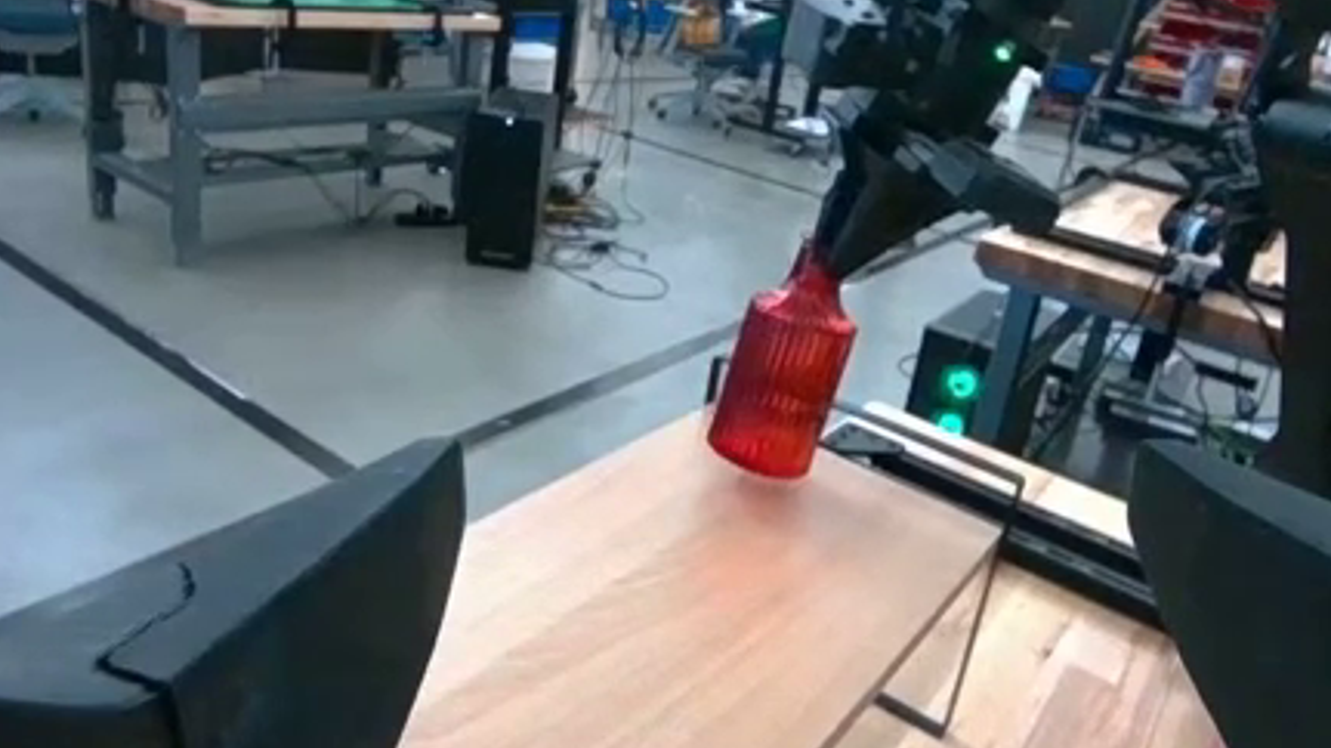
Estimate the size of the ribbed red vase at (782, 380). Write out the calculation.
Actual size ≈ 12.0 cm
Edges: (752, 472), (820, 267)
Size in the image = √((820 - 752)² + (472 - 267)²) = 216 px
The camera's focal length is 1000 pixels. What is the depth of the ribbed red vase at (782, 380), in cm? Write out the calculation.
Distance = focal length × actual size / size in the image = 1000 × 12.0 / 216 = 55.6 cm
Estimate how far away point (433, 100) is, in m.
3.653
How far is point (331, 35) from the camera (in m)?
3.760
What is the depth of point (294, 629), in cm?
7.2
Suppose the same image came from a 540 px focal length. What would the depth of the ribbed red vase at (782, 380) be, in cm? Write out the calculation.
Distance = focal length × actual size / size in the image = 540 × 12.0 / 216 = 30.0 cm
